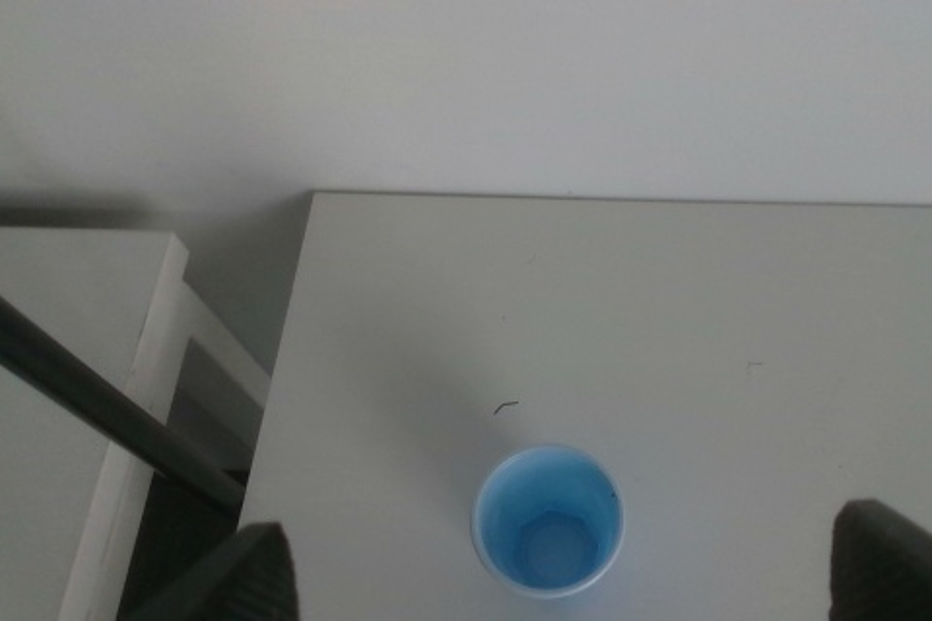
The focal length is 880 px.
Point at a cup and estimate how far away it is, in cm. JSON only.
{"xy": [548, 522], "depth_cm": 48.6}
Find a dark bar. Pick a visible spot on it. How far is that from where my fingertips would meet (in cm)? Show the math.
Where the fingertips would meet: pixel (572, 578), depth ≈ 11.9 cm
Dark bar: pixel (57, 379), depth ≈ 34.3 cm
Ahead = object depth − fingertip depth = 34.3 − 11.9 = 22.4 cm
Right of the fingertips ≈ -19.2 cm
Down from the fingertips ≈ -2.0 cm
Total distance = √(ahead² + right² + down²) = √(22.4² + (-19.2)² + (-2.0)²) = 29.6 cm
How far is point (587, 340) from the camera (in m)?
0.535
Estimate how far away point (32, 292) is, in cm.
57.3
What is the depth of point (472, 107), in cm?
51.4
